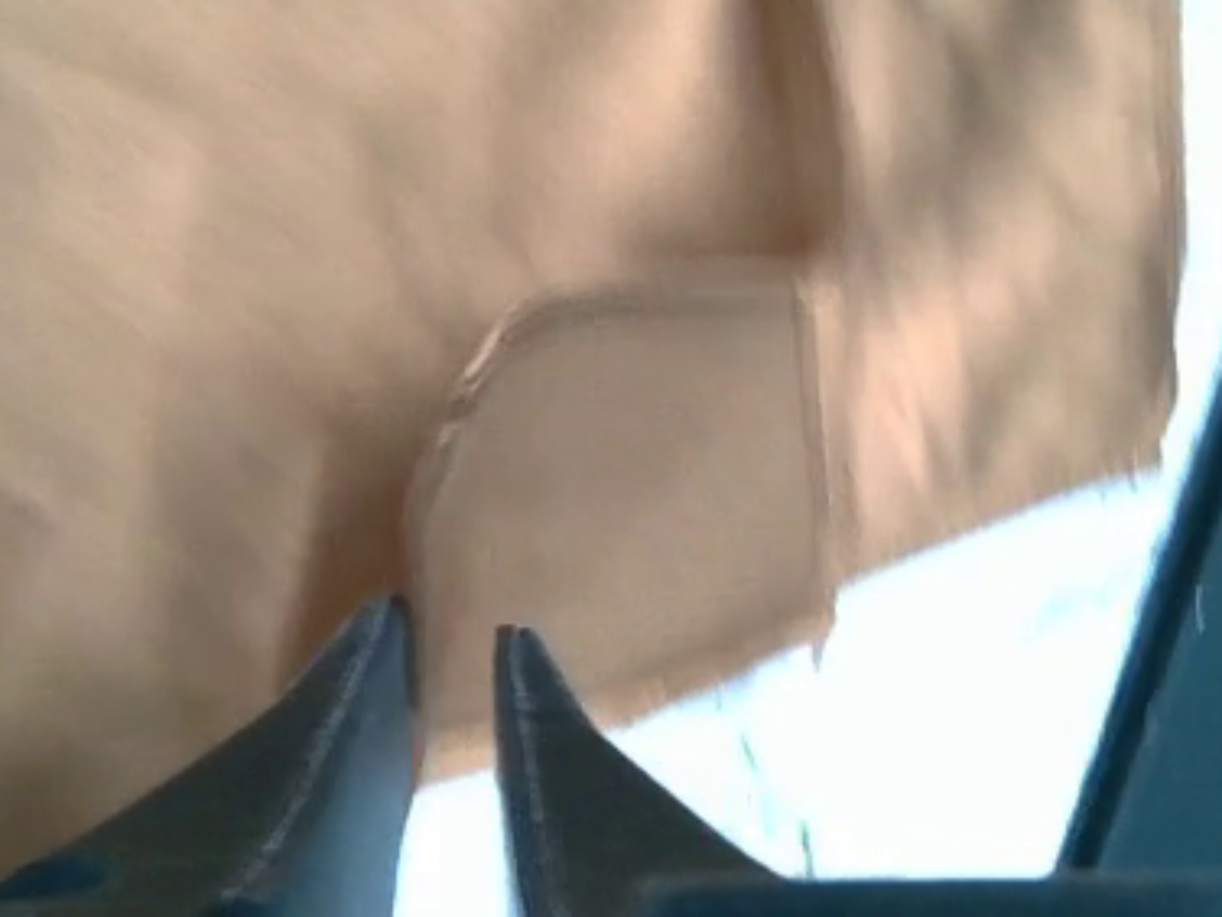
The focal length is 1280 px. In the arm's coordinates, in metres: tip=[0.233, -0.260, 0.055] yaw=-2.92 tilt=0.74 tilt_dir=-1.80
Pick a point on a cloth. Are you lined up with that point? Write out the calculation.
Cloth: at (105, 186)
Spot straight below the gripper: (359, 576)
Gap right in the picture ≈ -0.032 m
Gap up in the picture ≈ 0.054 m
Picture right, in the arm's axes = (cos(yaw), sin(yaw)) = (cos(-2.92), sin(-2.92)) = (-0.976, -0.220)
Picture up, in the arm's axes = (-sin(yaw), cos(yaw)) = (0.220, -0.976)
Move = gap right × picture right + gap up × picture up = -0.032 × (-0.976, -0.220) + 0.054 × (0.220, -0.976) = (0.043, -0.046) m
Target = tip + move = (0.233, -0.260) + (0.043, -0.046) = (0.276, -0.306) m
Length of the move = √(0.043² + (-0.046)²) = 0.063 m
Lined up (within 0.02 m)? 0.063 ≥ 0.02, so no
